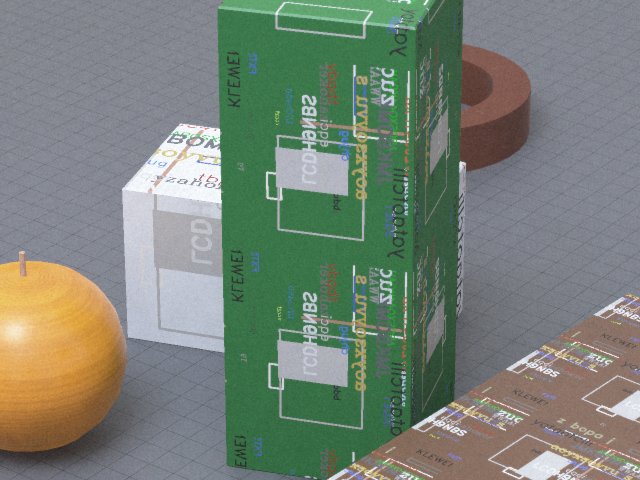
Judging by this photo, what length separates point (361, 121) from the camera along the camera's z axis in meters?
1.033

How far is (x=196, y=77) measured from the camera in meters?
1.463

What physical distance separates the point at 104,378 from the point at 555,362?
0.584 ft

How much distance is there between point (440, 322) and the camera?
1.117m

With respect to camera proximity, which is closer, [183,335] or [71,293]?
[71,293]

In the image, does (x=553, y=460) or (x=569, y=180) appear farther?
(x=569, y=180)

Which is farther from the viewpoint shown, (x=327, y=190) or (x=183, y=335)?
(x=183, y=335)

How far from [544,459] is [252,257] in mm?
143

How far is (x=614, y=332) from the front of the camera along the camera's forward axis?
1.095 meters

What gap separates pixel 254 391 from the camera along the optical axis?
1099 mm

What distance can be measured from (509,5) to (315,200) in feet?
1.710

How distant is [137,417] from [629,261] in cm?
25.7

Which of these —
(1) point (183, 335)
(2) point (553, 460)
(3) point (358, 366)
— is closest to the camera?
(2) point (553, 460)

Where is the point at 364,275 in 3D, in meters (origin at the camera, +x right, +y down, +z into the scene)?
(0.017, 0.013, 1.061)

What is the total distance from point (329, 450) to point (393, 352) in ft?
0.179

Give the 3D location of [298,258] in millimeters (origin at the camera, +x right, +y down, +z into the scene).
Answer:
(-8, 7, 1066)

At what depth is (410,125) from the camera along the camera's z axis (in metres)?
1.028

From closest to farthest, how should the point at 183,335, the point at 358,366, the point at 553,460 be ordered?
1. the point at 553,460
2. the point at 358,366
3. the point at 183,335

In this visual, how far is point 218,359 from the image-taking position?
3.924 ft

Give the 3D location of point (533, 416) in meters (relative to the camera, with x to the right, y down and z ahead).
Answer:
(0.079, 0.065, 1.038)

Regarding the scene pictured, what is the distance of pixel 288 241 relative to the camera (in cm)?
106.4

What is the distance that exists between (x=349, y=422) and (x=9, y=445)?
13.5 centimetres

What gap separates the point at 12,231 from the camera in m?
1.305
